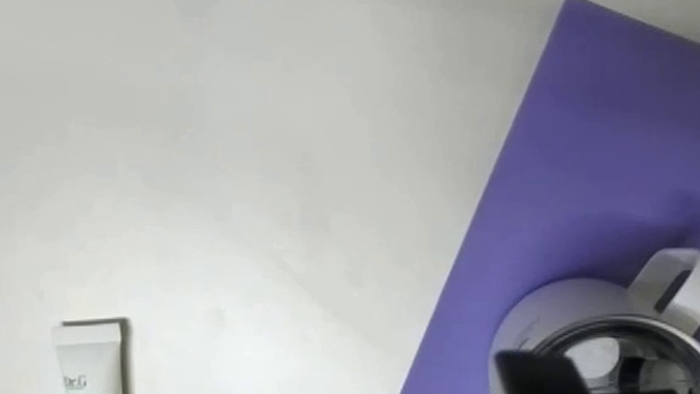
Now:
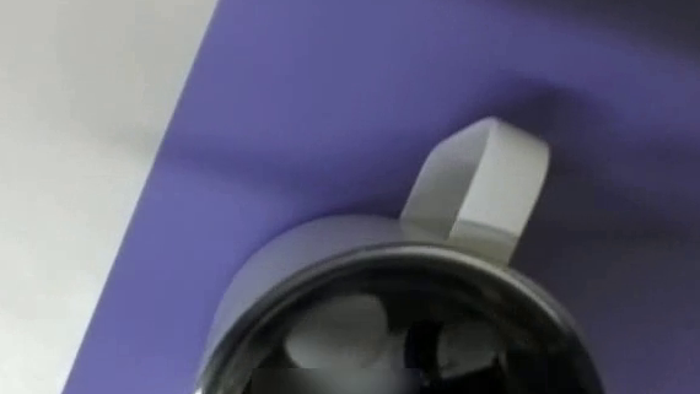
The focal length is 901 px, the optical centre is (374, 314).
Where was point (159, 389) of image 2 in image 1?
[460, 388]
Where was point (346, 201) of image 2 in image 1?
[583, 269]
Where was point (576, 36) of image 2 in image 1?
out of view
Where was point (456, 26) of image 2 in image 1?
[657, 155]
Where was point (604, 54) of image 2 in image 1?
out of view
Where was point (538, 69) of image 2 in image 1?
out of view
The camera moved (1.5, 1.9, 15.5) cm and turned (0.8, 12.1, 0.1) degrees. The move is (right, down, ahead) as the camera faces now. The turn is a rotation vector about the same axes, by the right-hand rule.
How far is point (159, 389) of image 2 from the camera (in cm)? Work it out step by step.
In image 1: (460, 388)
Lens distortion: small
With the camera's turn undone = (460, 388) rotated by (-0.8, -12.1, -0.1) degrees = (269, 401)
Disparity in x = 269 - 159 = 110 px
Pixels from centre = 269 - 374 = -105 px
Depth = (focal length * move right - pixels from centre * move ahead) / disparity = (901 * 1.5 - (-105) * 15.5) / 110 = (1351.5 - (-1627.5)) / 110 = 2979 / 110 = 27.1 cm
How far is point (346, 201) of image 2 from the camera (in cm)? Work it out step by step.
In image 1: (583, 269)
Lens distortion: small
With the camera's turn undone = (583, 269) rotated by (-0.8, -12.1, -0.1) degrees = (389, 282)
Disparity in y = 282 - 201 = 81 px
Pixels from centre = 282 - 314 = -32 px
Depth = (focal length * move down - pixels from centre * move ahead) / disparity = (901 * 1.9 - (-32) * 15.5) / 81 = (1711.9 - (-496)) / 81 = 2207.9 / 81 = 27.3 cm
